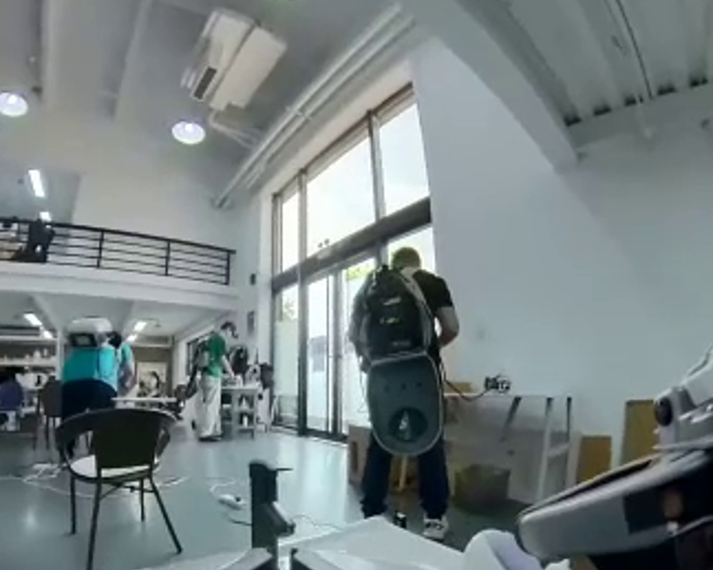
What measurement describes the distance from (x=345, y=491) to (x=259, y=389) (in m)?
2.92

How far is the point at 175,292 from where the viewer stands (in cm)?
548.7

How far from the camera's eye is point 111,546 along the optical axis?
920 mm

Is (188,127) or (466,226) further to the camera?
(188,127)

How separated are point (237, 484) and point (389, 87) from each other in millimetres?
4847

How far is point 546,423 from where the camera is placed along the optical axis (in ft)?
5.37

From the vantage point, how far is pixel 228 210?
6709mm

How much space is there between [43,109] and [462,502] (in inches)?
322.96

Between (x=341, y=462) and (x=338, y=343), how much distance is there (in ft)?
5.53

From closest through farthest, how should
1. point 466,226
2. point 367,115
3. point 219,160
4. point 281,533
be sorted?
point 281,533 < point 466,226 < point 367,115 < point 219,160

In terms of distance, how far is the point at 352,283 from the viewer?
4.37 meters

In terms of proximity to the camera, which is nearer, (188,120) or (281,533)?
(281,533)

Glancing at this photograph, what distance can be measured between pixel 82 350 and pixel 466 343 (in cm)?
312.1

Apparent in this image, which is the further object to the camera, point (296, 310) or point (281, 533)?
point (296, 310)

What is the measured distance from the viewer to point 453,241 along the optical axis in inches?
121.26

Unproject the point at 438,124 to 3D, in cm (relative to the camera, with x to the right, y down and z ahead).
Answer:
(83.2, -160.5, 343.5)

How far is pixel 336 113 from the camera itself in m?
4.77

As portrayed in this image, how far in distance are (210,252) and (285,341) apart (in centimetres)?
256.1

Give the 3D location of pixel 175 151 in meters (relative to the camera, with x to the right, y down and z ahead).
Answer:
(-3.371, -2.822, 6.089)

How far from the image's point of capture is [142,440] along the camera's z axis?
1.04 metres

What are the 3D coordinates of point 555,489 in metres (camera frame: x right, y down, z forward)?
(1.353, 1.197, 1.808)

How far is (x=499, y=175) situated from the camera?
112.69 inches

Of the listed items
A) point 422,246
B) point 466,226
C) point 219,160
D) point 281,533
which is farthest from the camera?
point 219,160
